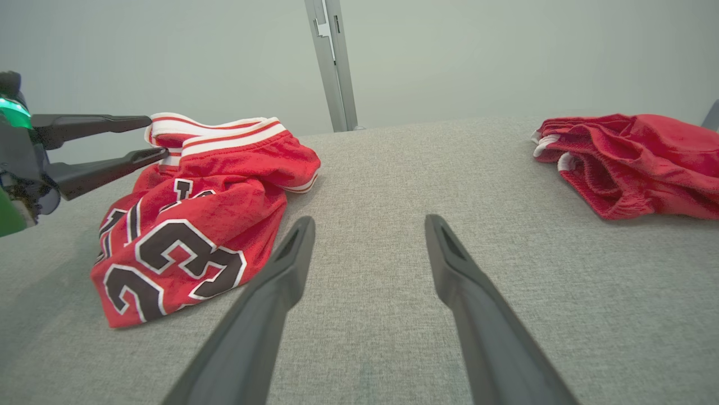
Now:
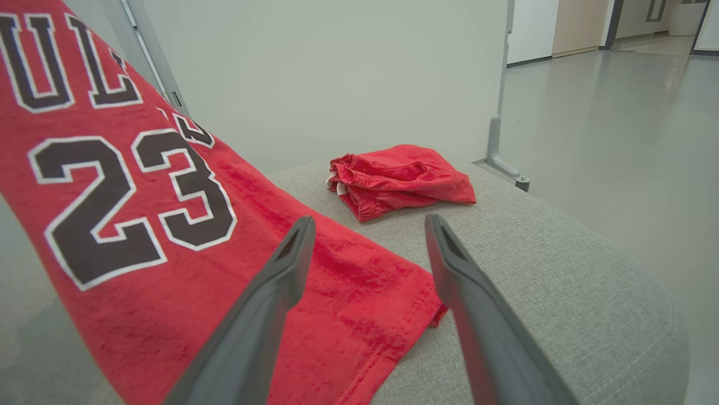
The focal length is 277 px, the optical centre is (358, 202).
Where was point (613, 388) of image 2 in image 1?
out of view
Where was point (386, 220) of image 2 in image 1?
[644, 226]
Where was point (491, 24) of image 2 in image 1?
out of view
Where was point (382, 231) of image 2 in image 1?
[643, 243]
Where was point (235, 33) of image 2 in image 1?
out of view
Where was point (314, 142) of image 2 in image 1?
[468, 92]
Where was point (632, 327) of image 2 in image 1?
out of view
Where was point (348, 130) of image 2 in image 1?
[515, 83]
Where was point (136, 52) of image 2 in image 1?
out of view
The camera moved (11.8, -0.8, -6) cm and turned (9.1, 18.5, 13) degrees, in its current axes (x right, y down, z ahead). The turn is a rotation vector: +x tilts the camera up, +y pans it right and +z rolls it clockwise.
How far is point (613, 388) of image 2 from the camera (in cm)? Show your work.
In image 1: out of view, so can't triangulate
Estimated depth ≈ 17.9 cm
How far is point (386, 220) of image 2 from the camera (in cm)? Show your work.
In image 1: (644, 226)
Lens distortion: too large to triangulate
Estimated depth ≈ 32.6 cm
